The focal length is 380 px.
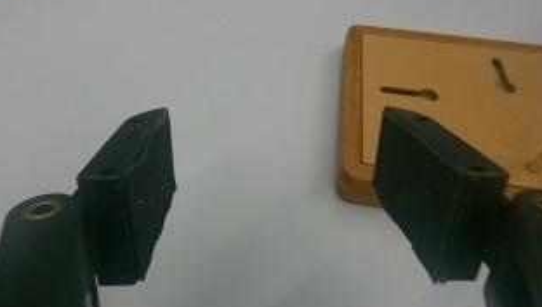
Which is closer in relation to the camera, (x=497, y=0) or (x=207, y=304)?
(x=207, y=304)

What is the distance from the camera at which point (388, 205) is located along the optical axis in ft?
0.336

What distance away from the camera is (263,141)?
211 millimetres

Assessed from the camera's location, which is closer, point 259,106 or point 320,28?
point 259,106

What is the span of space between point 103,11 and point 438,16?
0.265 meters

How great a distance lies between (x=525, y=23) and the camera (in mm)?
300

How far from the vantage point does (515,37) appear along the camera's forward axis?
0.287m

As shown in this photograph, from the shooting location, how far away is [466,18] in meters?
0.301

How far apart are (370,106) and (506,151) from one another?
6.7 cm

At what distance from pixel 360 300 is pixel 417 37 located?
17.0cm

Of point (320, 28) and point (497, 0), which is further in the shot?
point (497, 0)

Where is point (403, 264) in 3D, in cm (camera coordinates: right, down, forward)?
(5.8, 4.9, 16.9)

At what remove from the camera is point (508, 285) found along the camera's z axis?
0.070m

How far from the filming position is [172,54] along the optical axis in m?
0.258

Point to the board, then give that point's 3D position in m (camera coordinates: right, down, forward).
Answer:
(483, 108), at (0.112, -0.024, 0.204)

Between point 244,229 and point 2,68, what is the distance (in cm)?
20.3

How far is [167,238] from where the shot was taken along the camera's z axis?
0.560ft

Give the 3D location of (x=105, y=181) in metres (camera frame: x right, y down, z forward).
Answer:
(-0.033, 0.005, 0.073)
